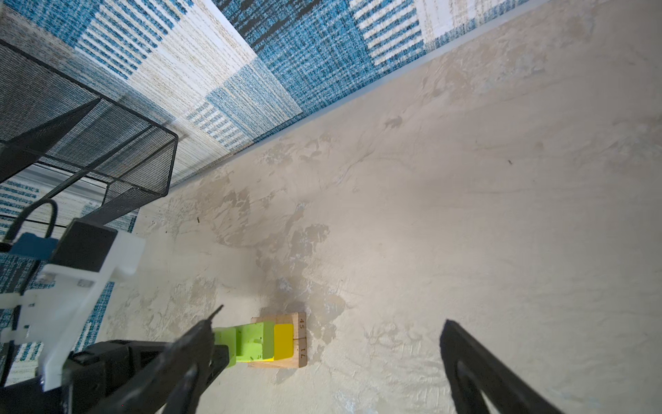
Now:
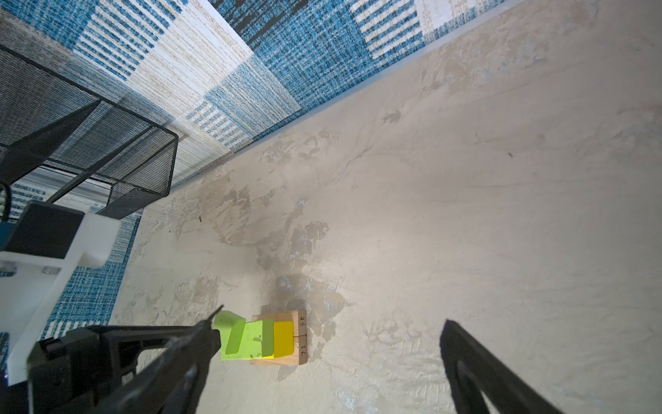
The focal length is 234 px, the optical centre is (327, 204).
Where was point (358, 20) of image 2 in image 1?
[361, 26]
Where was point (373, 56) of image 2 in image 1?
[375, 62]
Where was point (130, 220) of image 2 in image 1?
[125, 220]
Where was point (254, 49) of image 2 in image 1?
[258, 52]
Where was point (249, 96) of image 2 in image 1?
[251, 98]
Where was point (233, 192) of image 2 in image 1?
[233, 193]
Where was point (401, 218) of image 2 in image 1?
[402, 222]
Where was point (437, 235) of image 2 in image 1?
[437, 240]
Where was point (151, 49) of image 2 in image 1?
[154, 48]
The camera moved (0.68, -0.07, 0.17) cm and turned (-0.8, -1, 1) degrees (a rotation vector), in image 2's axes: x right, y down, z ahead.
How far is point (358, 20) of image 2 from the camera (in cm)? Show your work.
Match in image 1: (361, 26)
Lens distortion: small, but non-square pixels can throw off triangulation
Estimated depth ≈ 30.1 cm
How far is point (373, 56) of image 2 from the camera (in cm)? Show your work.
Match in image 1: (375, 62)
Lens distortion: small, but non-square pixels can throw off triangulation
Estimated depth ≈ 34.1 cm
